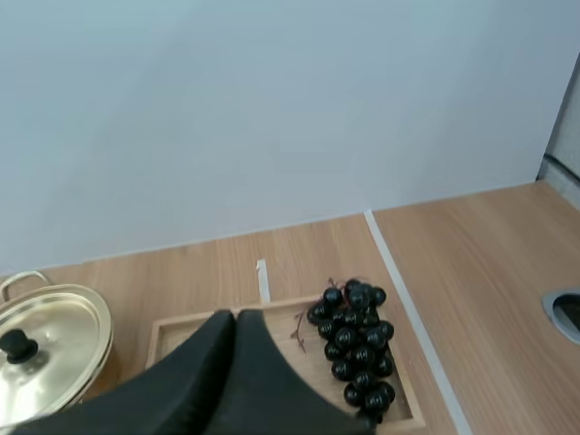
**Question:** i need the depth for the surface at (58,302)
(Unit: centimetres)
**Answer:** 43.8 centimetres

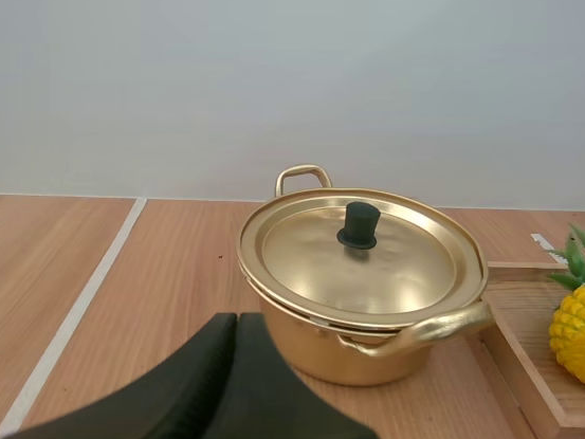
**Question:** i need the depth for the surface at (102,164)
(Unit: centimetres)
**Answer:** 47.0 centimetres

